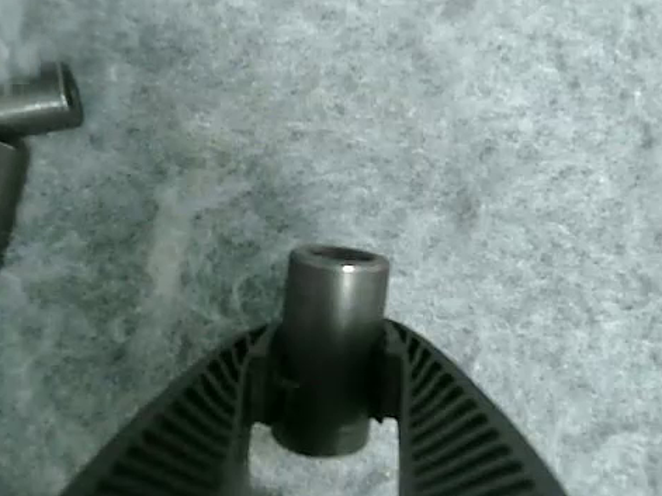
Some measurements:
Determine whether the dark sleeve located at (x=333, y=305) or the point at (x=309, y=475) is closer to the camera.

The dark sleeve located at (x=333, y=305)

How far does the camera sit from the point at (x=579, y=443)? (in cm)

16.0 centimeters

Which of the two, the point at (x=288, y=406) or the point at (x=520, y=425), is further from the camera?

The point at (x=520, y=425)

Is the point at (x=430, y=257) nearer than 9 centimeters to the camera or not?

No

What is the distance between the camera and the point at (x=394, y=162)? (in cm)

17.9 centimeters

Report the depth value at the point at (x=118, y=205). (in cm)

17.0 centimeters

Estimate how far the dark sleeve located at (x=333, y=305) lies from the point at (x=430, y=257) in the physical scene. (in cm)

5.9 centimeters

